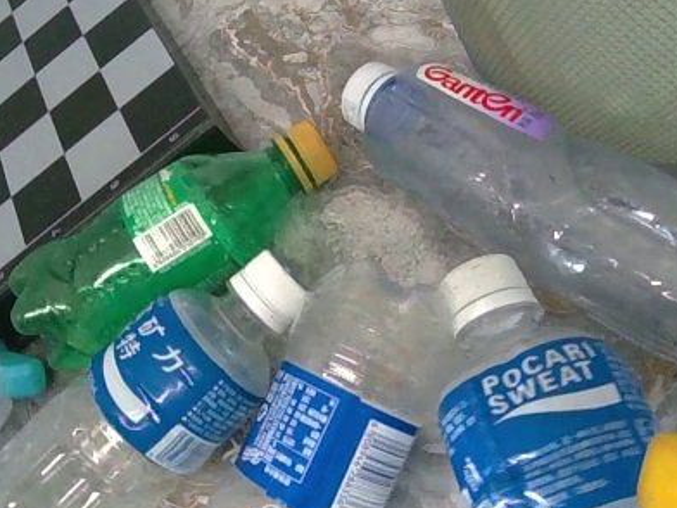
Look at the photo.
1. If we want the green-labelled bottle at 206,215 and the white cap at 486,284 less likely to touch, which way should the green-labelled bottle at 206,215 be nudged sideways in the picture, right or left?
left
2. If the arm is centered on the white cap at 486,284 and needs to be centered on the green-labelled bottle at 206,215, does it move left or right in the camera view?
left
